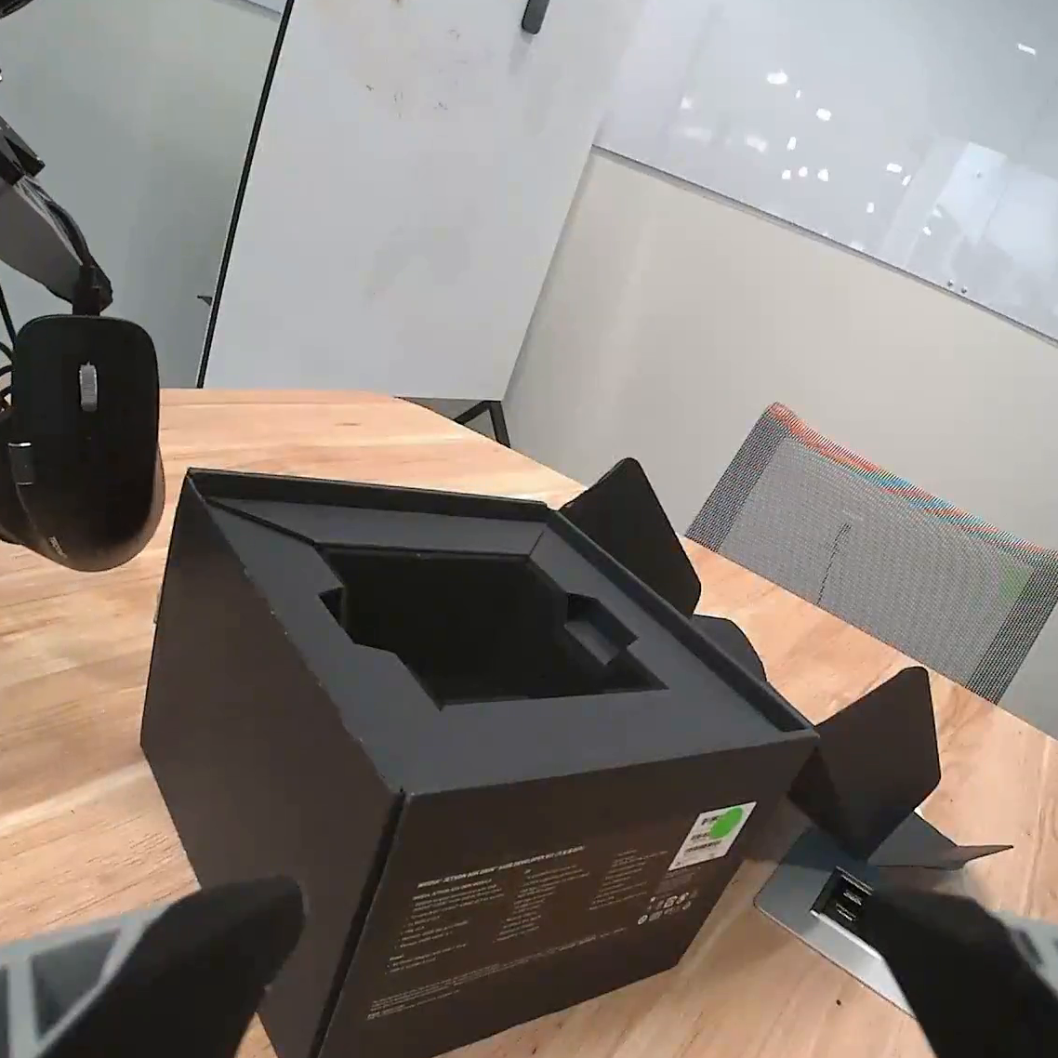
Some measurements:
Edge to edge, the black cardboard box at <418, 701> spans 26.4 centimeters.
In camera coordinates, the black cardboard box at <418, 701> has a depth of 31.8 centimeters.
